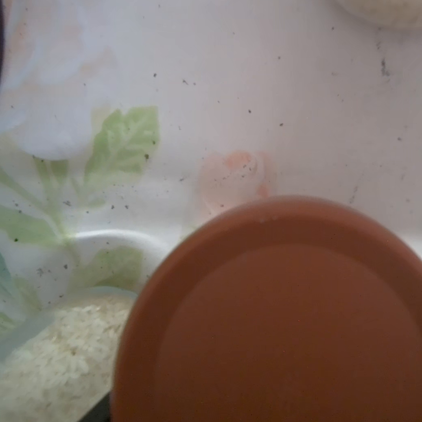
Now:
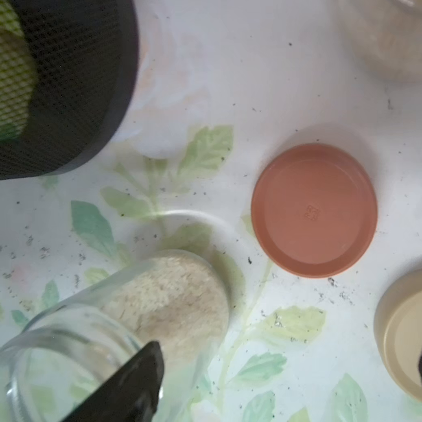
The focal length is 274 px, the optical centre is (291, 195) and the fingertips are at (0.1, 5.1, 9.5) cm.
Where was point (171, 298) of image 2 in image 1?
[92, 362]
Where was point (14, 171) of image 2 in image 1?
out of view
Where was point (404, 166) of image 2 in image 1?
[406, 158]
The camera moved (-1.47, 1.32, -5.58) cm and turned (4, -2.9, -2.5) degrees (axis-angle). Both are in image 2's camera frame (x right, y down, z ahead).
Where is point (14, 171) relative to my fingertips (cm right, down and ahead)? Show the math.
In image 1: out of view, so can't triangulate
Depth ~ 18.5 cm
Right of the camera = (x - centre x) * depth / focal length = (14 - 291) * 18.5 / 274 = -18.7 cm
Down from the camera = (y - centre y) * depth / focal length = (171 - 195) * 18.5 / 274 = -1.6 cm
From the fingertips = (right, down, depth) - fingertips = (-18.7, -1.6, 18.5) - (0.1, 5.1, 9.5) = (-18.8, -6.7, 9.0) cm
Between the fingers? no
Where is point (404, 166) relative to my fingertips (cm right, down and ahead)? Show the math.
In image 1: (406, 158)
Lens distortion: small
Without the rotation = (406, 158) rotated by (-4, 2.9, 2.5) degrees = (423, 182)
Shift in x = 423 - 404 = 19 px
Pixels from centre = 423 - 291 = 132 px
Depth = (focal length * move right - pixels from centre * move ahead) / shift = (274 * (-1.47) - 132 * (-5.58)) / 19 = (-402.78 - (-736.56)) / 19 = 333.78 / 19 = 17.6 cm
Right of the camera = (x - centre x) * depth / focal length = (404 - 291) * 17.6 / 274 = 7.3 cm
Down from the camera = (y - centre y) * depth / focal length = (166 - 195) * 17.6 / 274 = -1.9 cm
From the fingertips = (right, down, depth) - fingertips = (7.3, -1.9, 17.6) - (0.1, 5.1, 9.5) = (7.2, -7.0, 8.1) cm
Between the fingers? no
